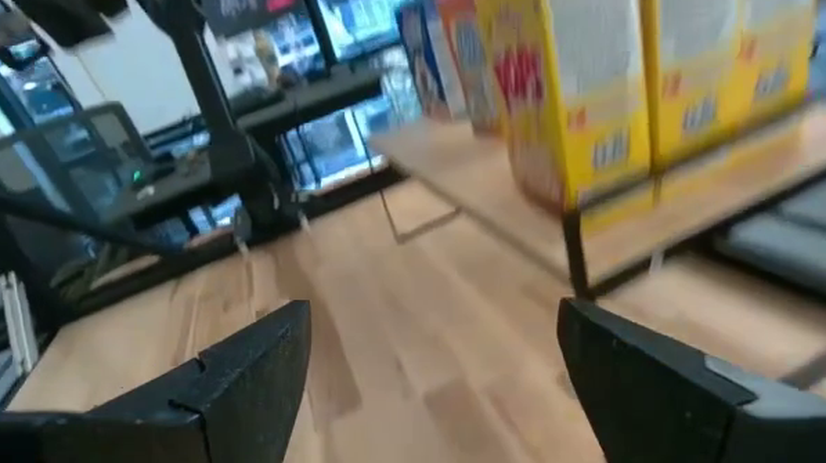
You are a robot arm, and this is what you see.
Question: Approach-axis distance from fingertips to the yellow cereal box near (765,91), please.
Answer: 0.127 metres forward.

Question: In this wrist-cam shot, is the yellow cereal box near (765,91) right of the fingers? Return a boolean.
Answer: True

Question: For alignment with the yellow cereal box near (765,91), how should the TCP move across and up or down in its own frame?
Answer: 0.165 metres right, 0.047 metres up.

